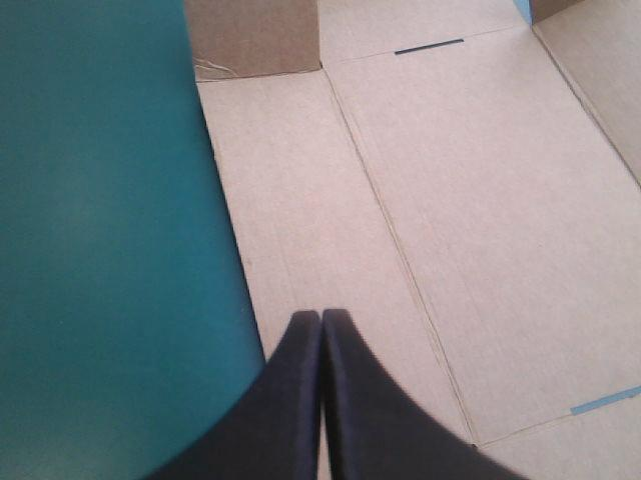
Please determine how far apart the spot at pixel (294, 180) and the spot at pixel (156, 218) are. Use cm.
8.6 centimetres
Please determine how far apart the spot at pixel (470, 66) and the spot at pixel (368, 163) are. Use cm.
10.9 centimetres
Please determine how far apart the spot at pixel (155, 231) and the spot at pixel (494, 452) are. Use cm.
21.6 centimetres
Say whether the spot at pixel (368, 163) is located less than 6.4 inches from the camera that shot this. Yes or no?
No
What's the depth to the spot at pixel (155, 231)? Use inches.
11.5 inches
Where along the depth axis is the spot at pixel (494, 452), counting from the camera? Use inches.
9.7 inches
